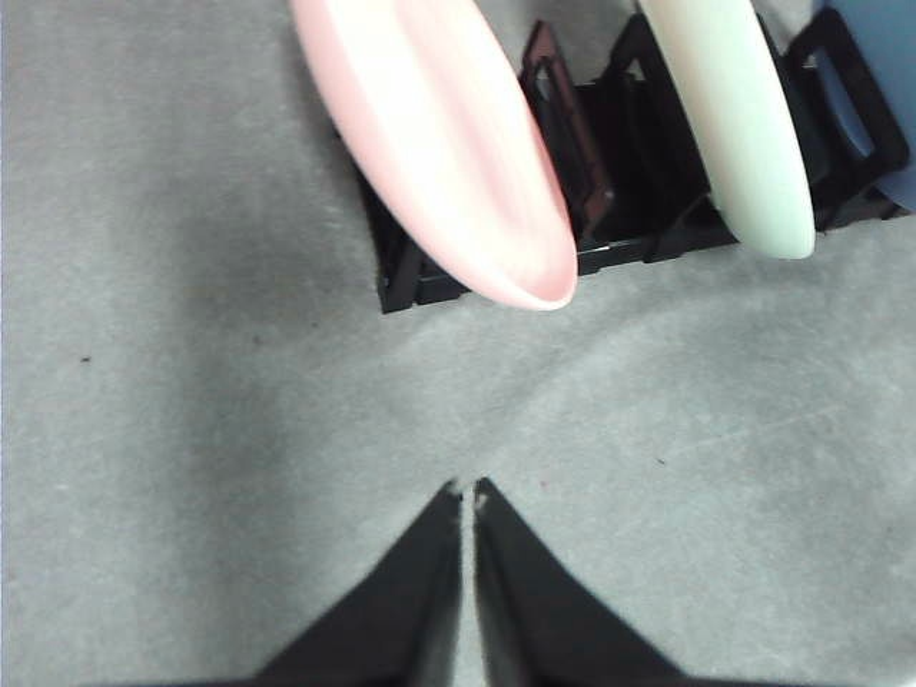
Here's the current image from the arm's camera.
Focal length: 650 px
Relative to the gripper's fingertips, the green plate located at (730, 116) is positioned 0.10 m to the right, 0.07 m up and 0.16 m forward.
